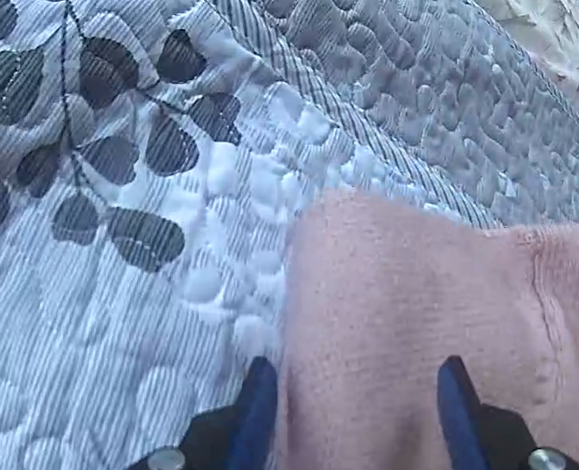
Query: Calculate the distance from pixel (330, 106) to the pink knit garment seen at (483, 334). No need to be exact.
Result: Approximately 0.13 m
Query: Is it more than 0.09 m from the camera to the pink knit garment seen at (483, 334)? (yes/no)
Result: Yes
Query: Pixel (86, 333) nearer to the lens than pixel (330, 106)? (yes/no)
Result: Yes
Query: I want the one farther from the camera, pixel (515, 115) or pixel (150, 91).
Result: Pixel (515, 115)
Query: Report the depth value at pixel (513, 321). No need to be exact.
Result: Approximately 0.17 m
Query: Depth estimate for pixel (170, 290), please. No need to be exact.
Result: Approximately 0.15 m
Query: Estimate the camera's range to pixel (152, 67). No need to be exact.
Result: Approximately 0.17 m
